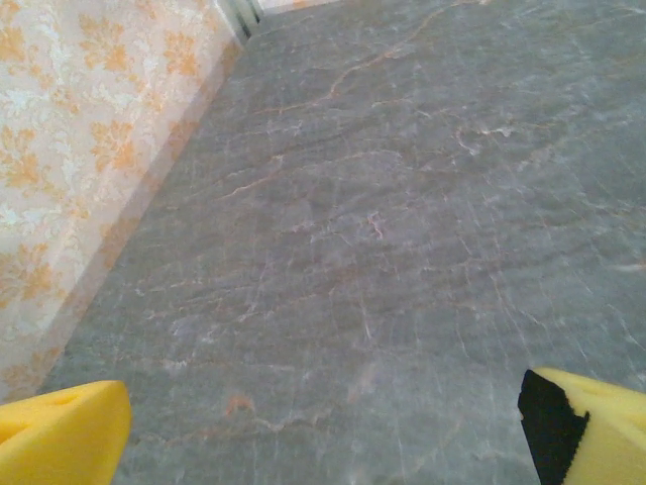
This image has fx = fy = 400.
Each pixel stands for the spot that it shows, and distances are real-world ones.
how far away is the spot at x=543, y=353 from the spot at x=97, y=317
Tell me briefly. Approximately 31.3 centimeters.
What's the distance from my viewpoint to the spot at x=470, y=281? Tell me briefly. Estimated at 22.2 centimeters.
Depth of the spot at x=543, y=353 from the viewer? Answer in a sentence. It's about 19.0 centimeters away.
